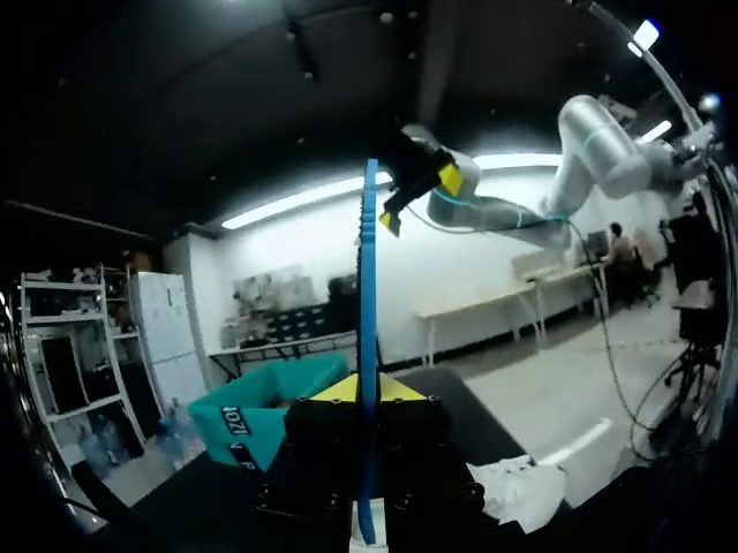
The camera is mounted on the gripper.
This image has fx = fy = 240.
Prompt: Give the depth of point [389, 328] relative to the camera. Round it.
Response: I'd say 3.07 m.

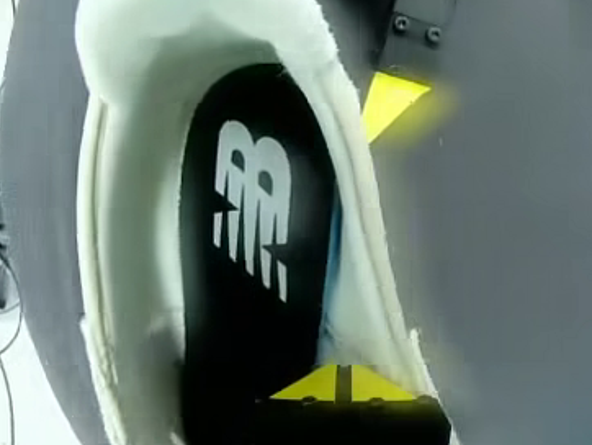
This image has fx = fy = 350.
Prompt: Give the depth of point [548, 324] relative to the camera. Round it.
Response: I'd say 0.16 m.

